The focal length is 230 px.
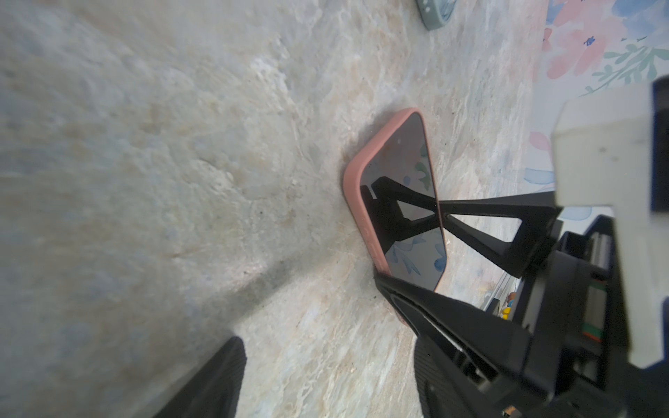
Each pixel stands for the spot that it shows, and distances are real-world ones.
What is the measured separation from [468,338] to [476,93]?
8.96 inches

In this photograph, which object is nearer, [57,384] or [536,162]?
[57,384]

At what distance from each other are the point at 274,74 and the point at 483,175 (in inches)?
11.66

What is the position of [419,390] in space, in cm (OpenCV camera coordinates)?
(3.4, 6.2, 8.8)

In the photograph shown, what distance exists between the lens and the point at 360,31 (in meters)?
0.117

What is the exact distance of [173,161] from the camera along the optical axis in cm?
7.3

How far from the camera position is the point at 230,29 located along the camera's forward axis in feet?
0.256

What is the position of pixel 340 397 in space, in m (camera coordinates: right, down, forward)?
(0.008, 0.113, 0.153)

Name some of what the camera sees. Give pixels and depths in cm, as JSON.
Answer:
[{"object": "pink phone case", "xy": [356, 188], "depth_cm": 11.9}]

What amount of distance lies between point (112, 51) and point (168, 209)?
0.134ft

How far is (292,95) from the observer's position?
3.83 inches

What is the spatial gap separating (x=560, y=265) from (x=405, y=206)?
8.1 centimetres

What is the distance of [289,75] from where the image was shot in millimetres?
95

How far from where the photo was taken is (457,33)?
188 mm

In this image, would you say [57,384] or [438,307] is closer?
[57,384]

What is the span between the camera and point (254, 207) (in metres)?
0.093

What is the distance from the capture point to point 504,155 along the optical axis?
348mm

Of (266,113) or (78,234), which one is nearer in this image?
(78,234)
